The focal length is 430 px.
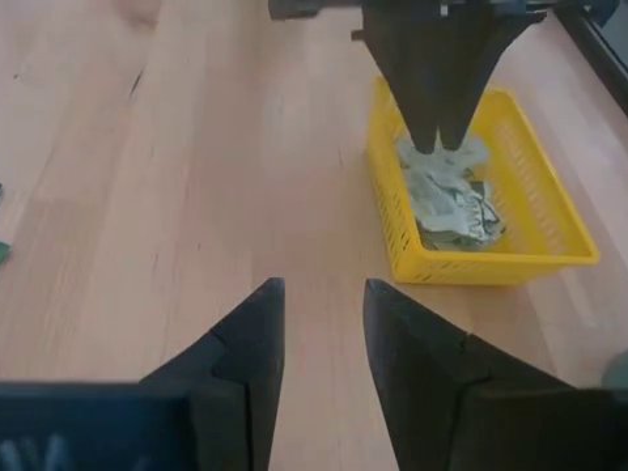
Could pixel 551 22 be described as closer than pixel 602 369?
No

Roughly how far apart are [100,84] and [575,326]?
0.39m

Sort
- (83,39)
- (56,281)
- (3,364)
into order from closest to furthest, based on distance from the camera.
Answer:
(3,364) → (56,281) → (83,39)

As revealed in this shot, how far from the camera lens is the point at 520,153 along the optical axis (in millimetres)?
309

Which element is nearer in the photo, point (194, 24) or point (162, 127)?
point (162, 127)

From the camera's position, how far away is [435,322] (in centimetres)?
8.1

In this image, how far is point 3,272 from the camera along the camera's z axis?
0.22m

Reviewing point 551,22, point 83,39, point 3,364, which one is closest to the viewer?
point 3,364

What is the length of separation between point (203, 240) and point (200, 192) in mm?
38

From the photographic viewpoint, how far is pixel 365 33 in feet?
0.77

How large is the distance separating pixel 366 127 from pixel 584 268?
0.19 m

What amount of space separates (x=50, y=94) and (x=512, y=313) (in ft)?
1.19

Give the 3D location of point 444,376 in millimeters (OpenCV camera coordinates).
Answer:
(20, 21, 66)

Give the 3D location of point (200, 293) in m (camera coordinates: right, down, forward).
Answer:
(-0.066, 0.034, 0.243)

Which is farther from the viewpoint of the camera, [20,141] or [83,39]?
[83,39]

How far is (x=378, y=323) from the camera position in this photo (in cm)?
9.3

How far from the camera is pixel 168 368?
0.196 ft

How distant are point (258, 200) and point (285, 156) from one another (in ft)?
0.16

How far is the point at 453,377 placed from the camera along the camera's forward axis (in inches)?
2.49

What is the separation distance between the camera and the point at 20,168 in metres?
0.26

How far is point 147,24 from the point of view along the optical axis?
376 mm

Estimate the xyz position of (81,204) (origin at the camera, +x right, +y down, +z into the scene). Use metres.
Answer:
(-0.147, -0.019, 0.257)

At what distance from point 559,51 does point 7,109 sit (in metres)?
0.57
